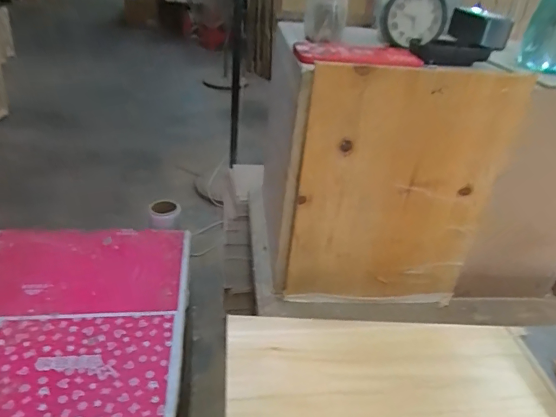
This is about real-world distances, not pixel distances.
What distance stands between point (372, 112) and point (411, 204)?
0.157 m

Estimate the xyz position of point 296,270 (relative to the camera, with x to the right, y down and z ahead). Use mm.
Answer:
(28, 97, 665)

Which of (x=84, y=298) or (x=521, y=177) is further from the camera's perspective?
(x=84, y=298)

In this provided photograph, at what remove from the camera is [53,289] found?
3.270 ft

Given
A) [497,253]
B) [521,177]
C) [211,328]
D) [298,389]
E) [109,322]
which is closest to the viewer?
[298,389]

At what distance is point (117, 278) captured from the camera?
1.051m

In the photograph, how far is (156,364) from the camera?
2.811ft

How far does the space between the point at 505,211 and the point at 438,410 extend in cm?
30.1

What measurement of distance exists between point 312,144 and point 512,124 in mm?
267

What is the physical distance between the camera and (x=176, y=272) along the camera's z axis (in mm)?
1083

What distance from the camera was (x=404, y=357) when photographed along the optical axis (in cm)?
57.5

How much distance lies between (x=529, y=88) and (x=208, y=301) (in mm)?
1209

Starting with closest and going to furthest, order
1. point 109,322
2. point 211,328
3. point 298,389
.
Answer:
point 298,389, point 109,322, point 211,328

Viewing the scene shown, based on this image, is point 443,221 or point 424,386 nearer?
point 424,386

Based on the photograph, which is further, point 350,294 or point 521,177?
point 350,294

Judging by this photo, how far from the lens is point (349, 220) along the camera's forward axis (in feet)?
2.034

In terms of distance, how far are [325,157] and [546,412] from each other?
1.385ft

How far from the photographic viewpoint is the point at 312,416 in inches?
20.07

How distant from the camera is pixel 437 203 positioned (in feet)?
2.026

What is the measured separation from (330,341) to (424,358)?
5.03 inches

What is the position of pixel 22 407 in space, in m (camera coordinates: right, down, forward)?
(-0.457, 0.356, 0.761)

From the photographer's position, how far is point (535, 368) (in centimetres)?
59.1

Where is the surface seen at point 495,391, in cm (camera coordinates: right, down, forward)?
(27.9, 23.6, 54.8)
